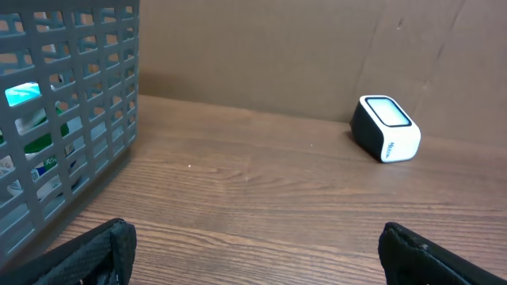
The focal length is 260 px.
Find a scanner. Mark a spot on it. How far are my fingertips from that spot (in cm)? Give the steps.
Where the fingertips would meet: pixel (251, 234), depth ≈ 9.5 cm
Scanner: pixel (385, 129), depth ≈ 45.7 cm
Ahead = object depth − fingertip depth = 45.7 − 9.5 = 36.2 cm
Right of the fingertips ≈ 23.5 cm
Down from the fingertips ≈ -5.8 cm
Total distance = √(ahead² + right² + down²) = √(36.2² + 23.5² + (-5.8)²) = 43.5 cm
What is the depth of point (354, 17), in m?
0.515
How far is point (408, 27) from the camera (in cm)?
51.2
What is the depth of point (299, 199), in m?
0.363
